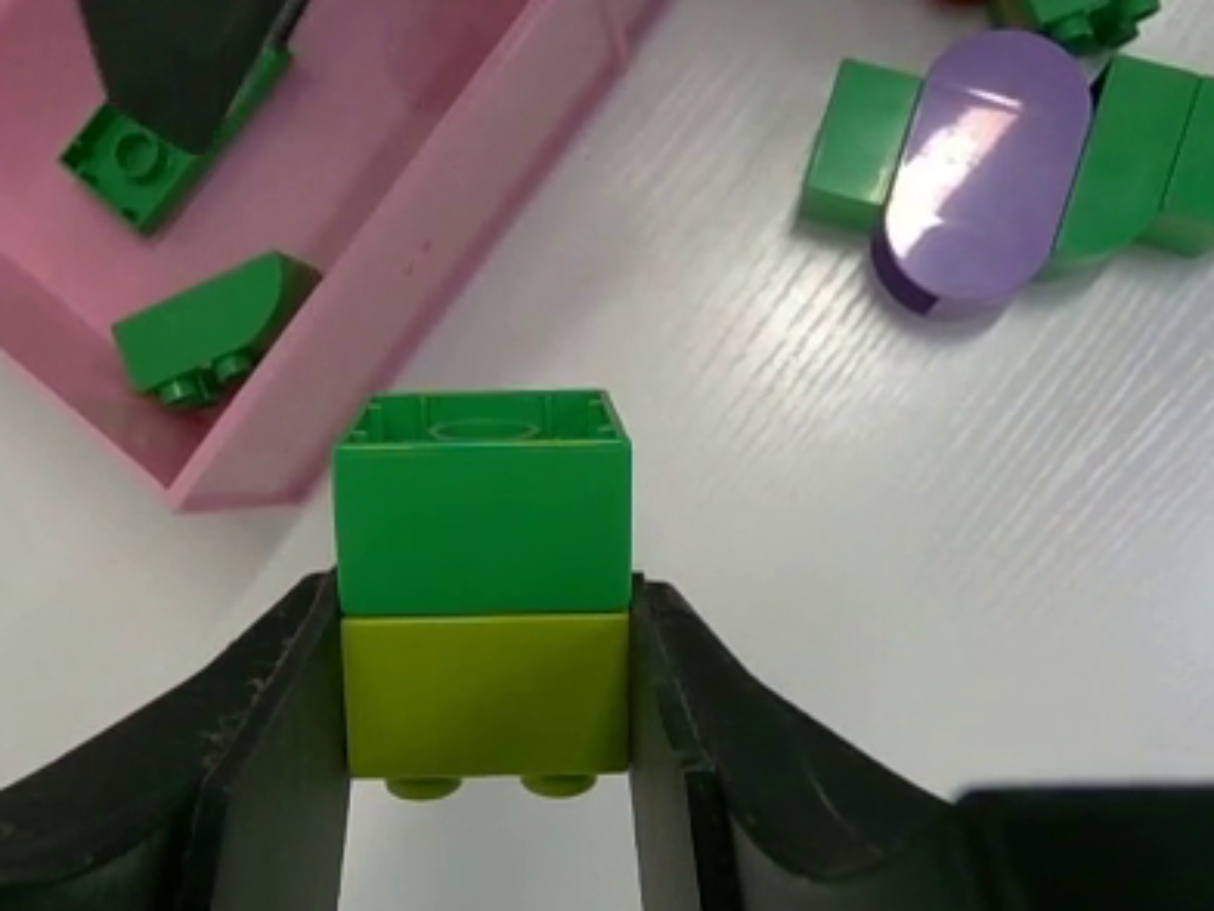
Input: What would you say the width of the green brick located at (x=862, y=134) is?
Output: 1.9 centimeters
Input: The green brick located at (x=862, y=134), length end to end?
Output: 3.7 centimeters
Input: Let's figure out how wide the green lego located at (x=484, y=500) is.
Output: 3.1 centimeters
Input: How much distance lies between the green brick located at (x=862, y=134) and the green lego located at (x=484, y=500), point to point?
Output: 18.8 centimeters
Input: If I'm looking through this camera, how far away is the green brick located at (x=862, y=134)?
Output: 27.9 centimeters
